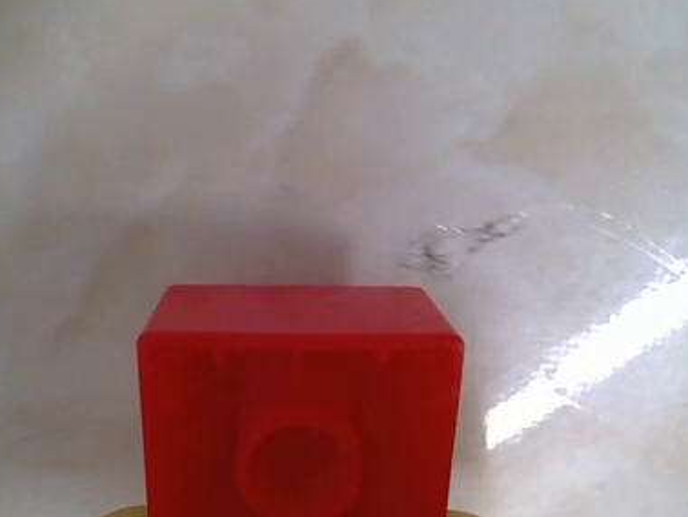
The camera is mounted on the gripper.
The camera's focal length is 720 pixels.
Operator: Need to know the nearer one: the spot at 506,210 or the red brick at 301,394.
A. the spot at 506,210
B. the red brick at 301,394
Robot: B.
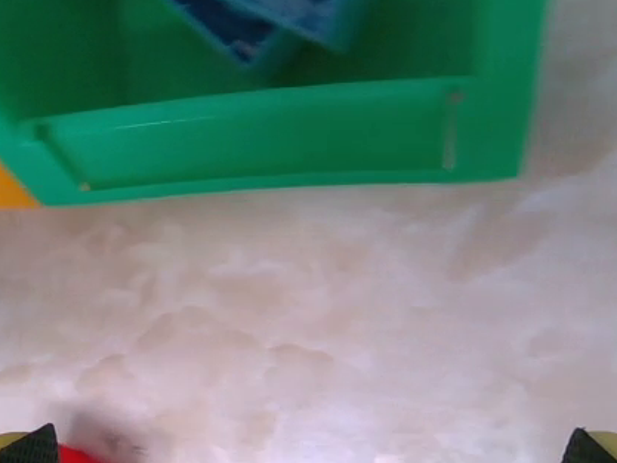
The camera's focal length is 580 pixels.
Operator: Need to know the nearer one: the green bin at 258,139 or the spot at 286,426.
A. the green bin at 258,139
B. the spot at 286,426
Robot: A.
